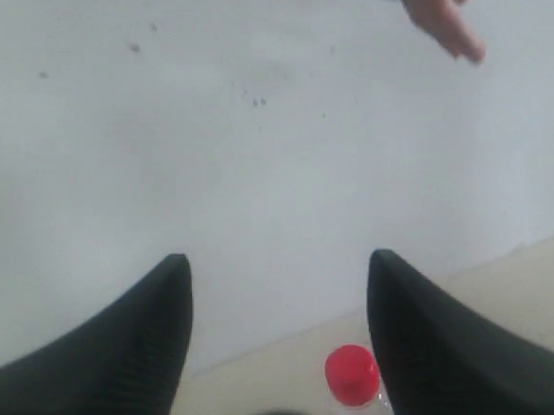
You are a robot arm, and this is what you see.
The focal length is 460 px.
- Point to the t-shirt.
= Not in the image
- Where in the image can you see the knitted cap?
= Not in frame
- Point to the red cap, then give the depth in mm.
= (350, 376), 309 mm
